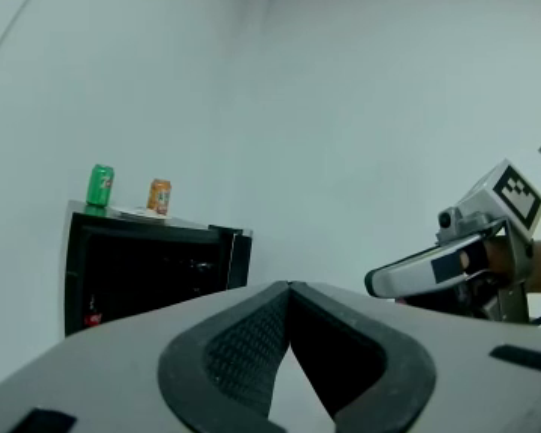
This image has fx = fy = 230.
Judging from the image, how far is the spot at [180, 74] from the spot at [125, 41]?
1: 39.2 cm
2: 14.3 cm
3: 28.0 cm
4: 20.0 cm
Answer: 3
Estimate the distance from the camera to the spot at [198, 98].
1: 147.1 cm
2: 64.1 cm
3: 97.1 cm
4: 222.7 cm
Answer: 3
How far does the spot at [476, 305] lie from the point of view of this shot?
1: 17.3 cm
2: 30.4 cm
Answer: 1
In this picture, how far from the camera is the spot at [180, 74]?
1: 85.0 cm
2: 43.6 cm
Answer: 1
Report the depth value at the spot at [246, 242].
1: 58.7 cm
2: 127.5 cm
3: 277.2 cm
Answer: 1
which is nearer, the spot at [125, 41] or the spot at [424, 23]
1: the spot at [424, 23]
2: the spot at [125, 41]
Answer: 2
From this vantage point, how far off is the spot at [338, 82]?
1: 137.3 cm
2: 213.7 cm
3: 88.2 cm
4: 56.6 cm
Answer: 3
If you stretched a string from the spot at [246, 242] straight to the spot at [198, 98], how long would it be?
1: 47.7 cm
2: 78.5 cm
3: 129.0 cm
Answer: 2
